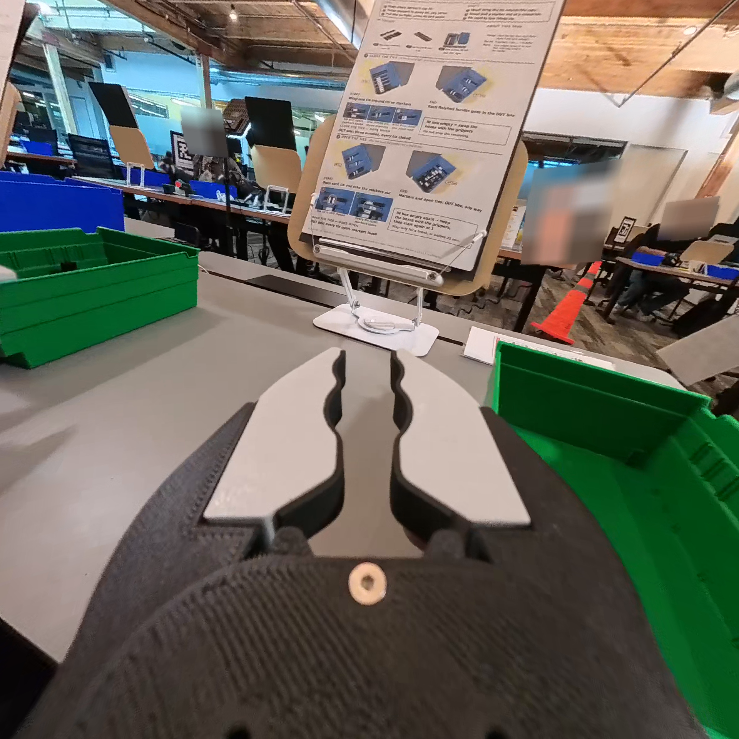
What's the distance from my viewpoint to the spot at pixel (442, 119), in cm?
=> Around 45.7 centimetres
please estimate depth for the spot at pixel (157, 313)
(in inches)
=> Around 19.5 inches
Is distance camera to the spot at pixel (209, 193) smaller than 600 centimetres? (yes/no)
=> Yes
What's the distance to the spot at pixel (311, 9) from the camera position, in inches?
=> Around 180.2 inches
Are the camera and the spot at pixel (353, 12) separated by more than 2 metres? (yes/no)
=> Yes
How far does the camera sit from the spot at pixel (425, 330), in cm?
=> Around 63.8 centimetres
